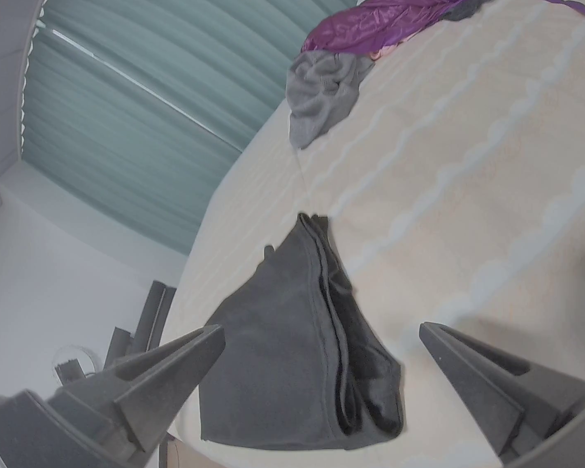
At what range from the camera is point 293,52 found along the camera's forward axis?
116.3cm

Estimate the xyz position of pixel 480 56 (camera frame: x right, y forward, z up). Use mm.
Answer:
(197, 129, 191)

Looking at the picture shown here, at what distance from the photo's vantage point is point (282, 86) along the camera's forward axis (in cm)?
133.6

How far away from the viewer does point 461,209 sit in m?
0.115

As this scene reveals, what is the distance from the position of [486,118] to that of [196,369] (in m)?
0.243

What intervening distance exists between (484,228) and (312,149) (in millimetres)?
318

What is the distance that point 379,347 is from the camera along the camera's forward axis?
0.126 m

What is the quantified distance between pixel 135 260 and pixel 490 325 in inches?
110.55

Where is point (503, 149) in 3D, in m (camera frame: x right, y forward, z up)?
(0.144, 0.098, 0.057)

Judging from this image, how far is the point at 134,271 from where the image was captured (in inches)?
83.26

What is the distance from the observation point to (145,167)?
68.93 inches

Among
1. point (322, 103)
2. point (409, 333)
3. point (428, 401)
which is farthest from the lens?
point (322, 103)

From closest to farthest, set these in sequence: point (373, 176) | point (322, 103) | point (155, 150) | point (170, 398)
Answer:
point (170, 398) → point (373, 176) → point (322, 103) → point (155, 150)

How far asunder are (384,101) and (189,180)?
199.5 cm

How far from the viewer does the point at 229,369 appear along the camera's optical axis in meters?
0.241

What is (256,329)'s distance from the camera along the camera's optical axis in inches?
9.07

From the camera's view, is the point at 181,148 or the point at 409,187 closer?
the point at 409,187

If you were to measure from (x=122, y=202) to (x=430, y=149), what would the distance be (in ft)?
8.967

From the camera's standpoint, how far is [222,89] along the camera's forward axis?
1333 mm

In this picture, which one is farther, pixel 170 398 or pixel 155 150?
pixel 155 150

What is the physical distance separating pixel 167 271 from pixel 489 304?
9.180ft

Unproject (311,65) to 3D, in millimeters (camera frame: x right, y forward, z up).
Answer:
(29, 329, 312)

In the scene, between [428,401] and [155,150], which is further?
[155,150]
